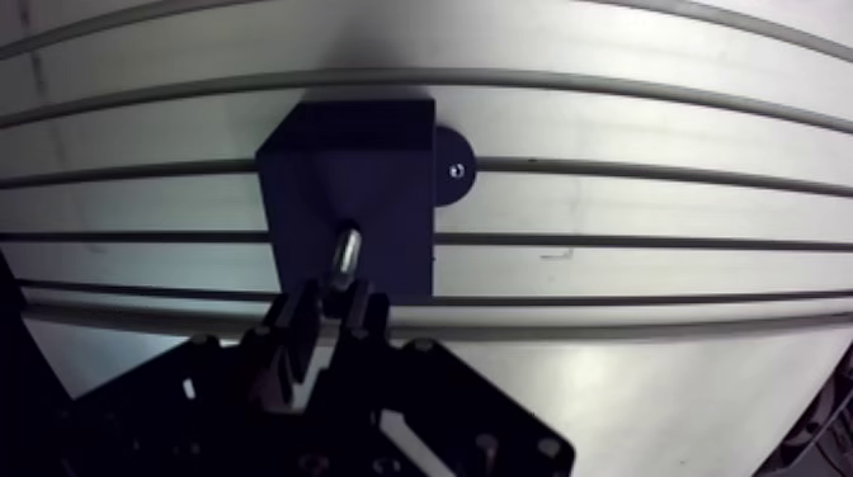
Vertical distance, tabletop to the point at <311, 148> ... 0.07m.
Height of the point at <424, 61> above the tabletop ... 0.00m.
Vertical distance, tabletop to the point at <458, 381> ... 0.17m.
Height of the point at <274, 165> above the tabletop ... 0.07m.
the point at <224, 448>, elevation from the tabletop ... 0.20m.
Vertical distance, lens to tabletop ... 0.25m.
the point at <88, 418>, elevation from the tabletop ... 0.20m.
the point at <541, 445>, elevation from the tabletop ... 0.19m.
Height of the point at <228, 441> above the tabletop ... 0.20m.
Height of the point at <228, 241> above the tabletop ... 0.00m.
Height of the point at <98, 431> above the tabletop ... 0.20m.
